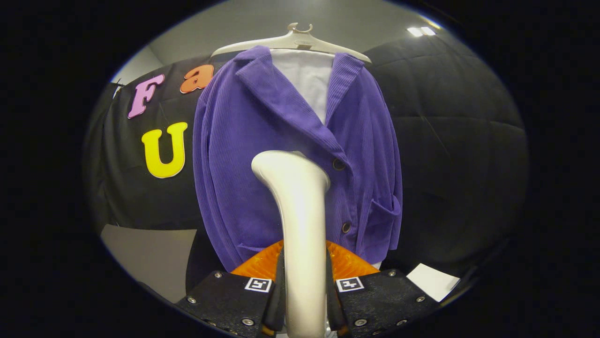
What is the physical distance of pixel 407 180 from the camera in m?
0.625

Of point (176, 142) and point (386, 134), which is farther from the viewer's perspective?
point (176, 142)

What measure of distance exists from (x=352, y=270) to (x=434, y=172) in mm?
662

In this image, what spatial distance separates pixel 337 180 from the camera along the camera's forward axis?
23.7 centimetres

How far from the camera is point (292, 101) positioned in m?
0.192

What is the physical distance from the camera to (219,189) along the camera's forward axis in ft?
0.642

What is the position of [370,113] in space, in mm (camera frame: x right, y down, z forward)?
(122, -131, 247)

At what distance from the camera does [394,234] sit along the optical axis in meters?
0.324

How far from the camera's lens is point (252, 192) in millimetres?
211

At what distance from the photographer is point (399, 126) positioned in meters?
0.598

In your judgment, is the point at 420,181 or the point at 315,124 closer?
the point at 315,124

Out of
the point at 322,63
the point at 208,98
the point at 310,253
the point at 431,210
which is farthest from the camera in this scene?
the point at 431,210

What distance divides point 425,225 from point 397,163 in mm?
556

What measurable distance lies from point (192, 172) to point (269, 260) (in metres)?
0.774

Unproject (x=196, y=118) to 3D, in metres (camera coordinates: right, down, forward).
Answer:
(-0.178, -0.108, 0.190)

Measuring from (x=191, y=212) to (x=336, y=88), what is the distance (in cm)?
87.5

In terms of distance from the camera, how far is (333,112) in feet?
0.727
